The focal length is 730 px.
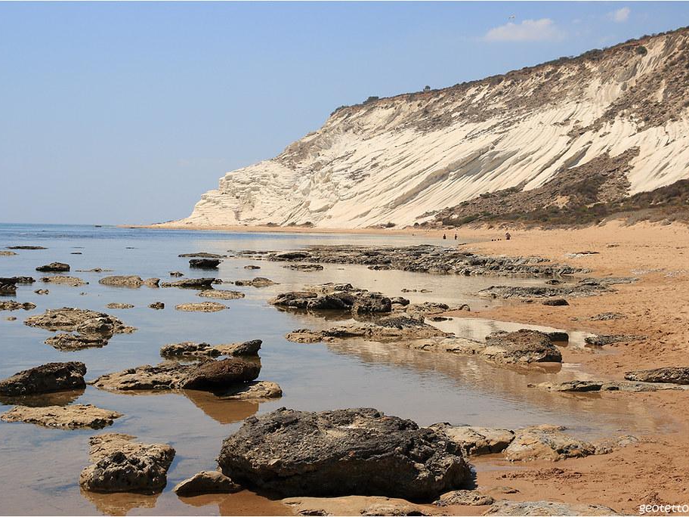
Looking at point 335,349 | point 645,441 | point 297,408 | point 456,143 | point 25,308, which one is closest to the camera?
point 645,441

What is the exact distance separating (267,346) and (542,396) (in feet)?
16.2

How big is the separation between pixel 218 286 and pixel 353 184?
184ft

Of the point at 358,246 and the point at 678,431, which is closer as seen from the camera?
the point at 678,431

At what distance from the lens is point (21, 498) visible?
5552 millimetres

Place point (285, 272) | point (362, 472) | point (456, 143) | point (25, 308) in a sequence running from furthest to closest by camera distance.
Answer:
point (456, 143)
point (285, 272)
point (25, 308)
point (362, 472)

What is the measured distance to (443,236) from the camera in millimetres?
48642

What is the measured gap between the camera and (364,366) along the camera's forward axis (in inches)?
411

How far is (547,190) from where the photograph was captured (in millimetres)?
58060

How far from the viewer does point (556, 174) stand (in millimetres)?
60744

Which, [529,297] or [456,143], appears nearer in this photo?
[529,297]

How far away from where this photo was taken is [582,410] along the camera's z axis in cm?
799

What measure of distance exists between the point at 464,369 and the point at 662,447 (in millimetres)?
3701

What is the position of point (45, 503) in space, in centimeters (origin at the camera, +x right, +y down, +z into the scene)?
(-225, 184, 548)

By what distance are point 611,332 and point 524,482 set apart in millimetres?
7484

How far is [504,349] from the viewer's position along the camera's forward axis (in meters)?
10.9

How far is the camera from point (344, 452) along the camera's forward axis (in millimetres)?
5688

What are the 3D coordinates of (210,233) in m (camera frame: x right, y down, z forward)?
(-14.41, -2.64, 78.03)

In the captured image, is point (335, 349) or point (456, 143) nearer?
point (335, 349)

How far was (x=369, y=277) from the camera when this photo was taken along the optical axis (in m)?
23.7

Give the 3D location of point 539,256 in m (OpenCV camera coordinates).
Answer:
(7.70, -0.08, 28.72)

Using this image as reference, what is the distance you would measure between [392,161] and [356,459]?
71334 millimetres

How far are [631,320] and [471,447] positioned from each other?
7942mm
